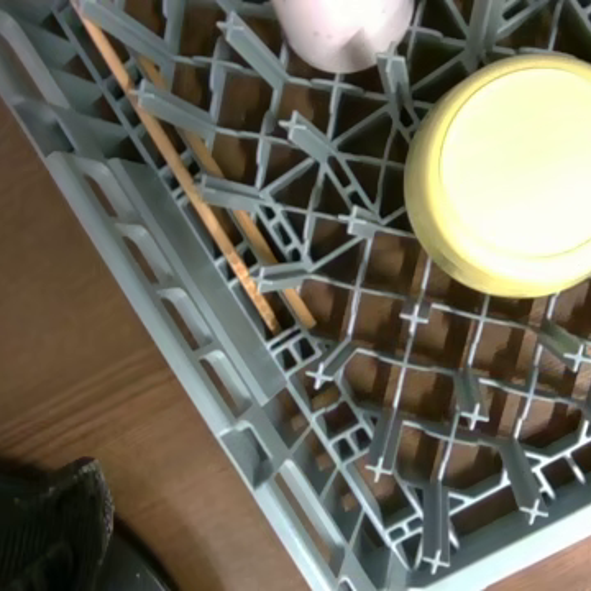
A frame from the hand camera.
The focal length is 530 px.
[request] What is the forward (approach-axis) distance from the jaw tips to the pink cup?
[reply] 22.2cm
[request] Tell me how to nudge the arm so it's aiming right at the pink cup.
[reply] Left by 1.1cm, up by 8.0cm
